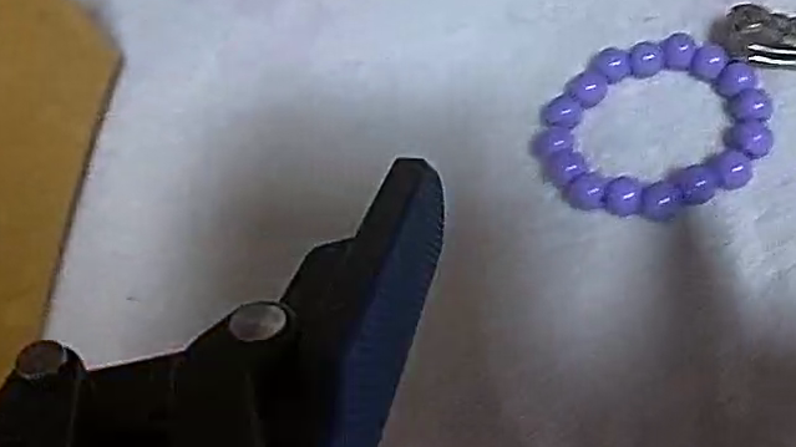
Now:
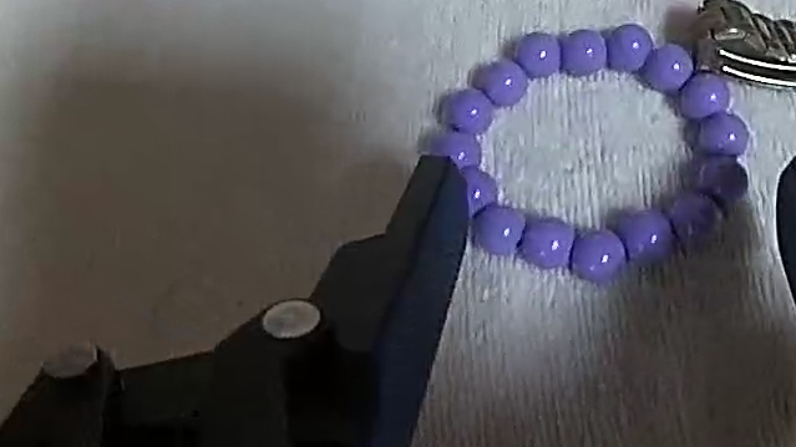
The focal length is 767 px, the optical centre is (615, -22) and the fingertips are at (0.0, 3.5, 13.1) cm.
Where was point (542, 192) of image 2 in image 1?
[622, 163]
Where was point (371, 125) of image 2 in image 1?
[491, 134]
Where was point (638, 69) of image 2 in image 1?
[688, 66]
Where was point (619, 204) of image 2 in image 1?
[679, 164]
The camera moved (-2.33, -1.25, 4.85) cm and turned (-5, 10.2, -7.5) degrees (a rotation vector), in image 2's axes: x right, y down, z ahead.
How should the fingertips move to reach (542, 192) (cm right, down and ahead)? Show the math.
Same point in image 1: (622, 163)
Lens distortion: small
Corrected for the turn = (622, 163) rotated by (5, -10.2, 7.5) degrees = (466, 86)
Parallax in y = 86 - 192 = -106 px
Pixels from centre = 86 - (-22) = 108 px
Depth = (focal length * move down - pixels from centre * move ahead) / parallax = (767 * (-1.25) - 108 * 4.85) / (-106) = (-958.75 - 523.8) / (-106) = -1482.55 / (-106) = 14.0 cm
Right of the camera = (x - centre x) * depth / focal length = (542 - 615) * 14.0 / 767 = -1.3 cm
Down from the camera = (y - centre y) * depth / focal length = (192 - (-22)) * 14.0 / 767 = 3.9 cm
Offset = (right, down, depth) - fingertips = (-1.3, 3.9, 14.0) - (0.0, 3.5, 13.1) = (-1.3, 0.4, 0.9) cm
If I closed now, would that point be between the fingertips? maybe
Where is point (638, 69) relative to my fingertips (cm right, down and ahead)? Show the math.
Same point in image 1: (688, 66)
Lens distortion: small
Corrected for the turn = (688, 66) rotated by (5, -10.2, 7.5) degrees = (544, -2)
Parallax in x = 544 - 638 = -94 px
Pixels from centre = 544 - 615 = -71 px
Depth = (focal length * move right - pixels from centre * move ahead) / parallax = (767 * (-2.33) - (-71) * 4.85) / (-94) = (-1787.11 - (-344.35)) / (-94) = -1442.76 / (-94) = 15.3 cm
Right of the camera = (x - centre x) * depth / focal length = (638 - 615) * 15.3 / 767 = 0.5 cm
Down from the camera = (y - centre y) * depth / focal length = (69 - (-22)) * 15.3 / 767 = 1.8 cm
Offset = (right, down, depth) - fingertips = (0.5, 1.8, 15.3) - (0.0, 3.5, 13.1) = (0.5, -1.7, 2.2) cm
If I closed now, would that point be between the fingertips? no
